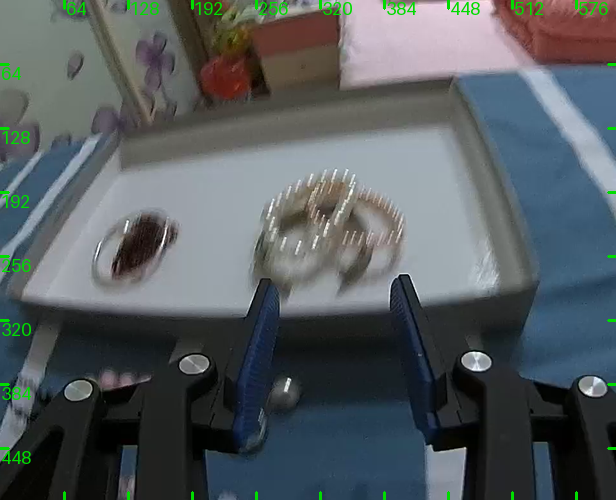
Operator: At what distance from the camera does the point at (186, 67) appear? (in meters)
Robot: Depth: 1.96 m.
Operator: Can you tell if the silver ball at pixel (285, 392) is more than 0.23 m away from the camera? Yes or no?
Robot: No
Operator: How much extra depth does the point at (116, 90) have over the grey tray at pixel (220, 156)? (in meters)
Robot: 1.08 m, approximately.
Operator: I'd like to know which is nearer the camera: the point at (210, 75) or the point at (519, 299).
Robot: Going with the point at (519, 299).
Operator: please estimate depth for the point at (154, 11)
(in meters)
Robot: It's 1.60 m away.
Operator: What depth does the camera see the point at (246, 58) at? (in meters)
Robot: 1.90 m from the camera.
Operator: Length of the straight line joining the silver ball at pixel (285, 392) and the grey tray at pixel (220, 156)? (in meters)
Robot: Somewhere around 0.23 m.
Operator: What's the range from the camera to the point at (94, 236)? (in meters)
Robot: Maybe 0.30 m.
